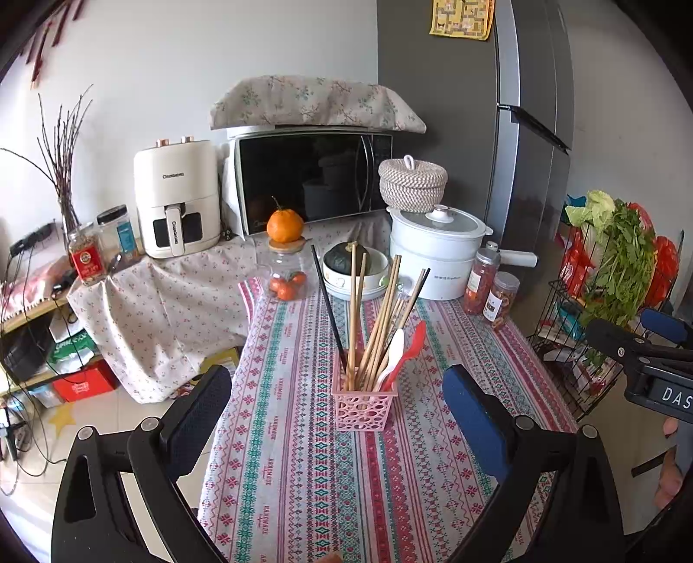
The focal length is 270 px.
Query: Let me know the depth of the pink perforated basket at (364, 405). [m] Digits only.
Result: 0.309
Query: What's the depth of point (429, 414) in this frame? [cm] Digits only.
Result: 36.3
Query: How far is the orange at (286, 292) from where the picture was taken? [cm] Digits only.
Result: 59.4
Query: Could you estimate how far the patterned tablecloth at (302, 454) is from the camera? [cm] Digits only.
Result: 31.1
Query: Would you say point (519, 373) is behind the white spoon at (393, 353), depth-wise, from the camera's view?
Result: Yes
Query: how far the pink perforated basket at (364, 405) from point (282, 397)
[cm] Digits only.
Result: 14.8
